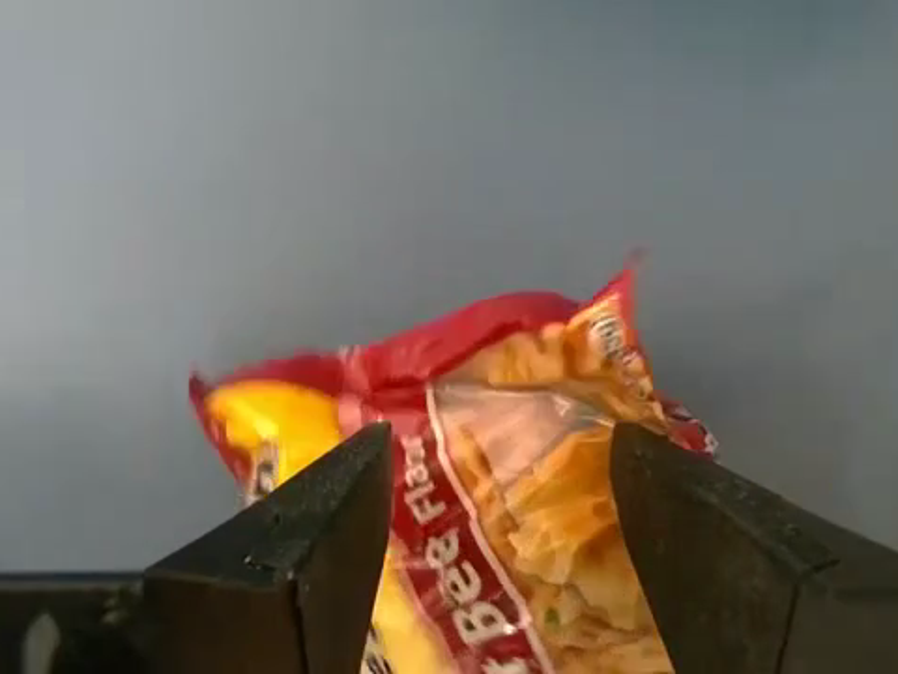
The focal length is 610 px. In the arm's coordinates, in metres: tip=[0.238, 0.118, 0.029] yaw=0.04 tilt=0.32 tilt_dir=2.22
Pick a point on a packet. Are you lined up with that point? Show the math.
Packet: pixel (504, 384)
Going straight down, the gripper lands at: (505, 445)
Gap right in the picture ≈ -0.001 m
Gap up in the picture ≈ 0.011 m
Picture right, in the arm's axes = (cos(yaw), sin(yaw)) = (cos(0.04), sin(0.04)) = (0.999, 0.040)
Picture up, in the arm's axes = (-sin(yaw), cos(yaw)) = (-0.040, 0.999)
Move = gap right · picture right + gap up · picture up = -0.001 · (0.999, 0.040) + 0.011 · (-0.040, 0.999) = (-0.001, 0.011) m
Target = tip + move = (0.238, 0.118) + (-0.001, 0.011) = (0.237, 0.129) m
Distance to move = √((-0.001)² + 0.011²) = 0.011 m
Lined up (within 0.02 m)? 0.011 < 0.02, so yes
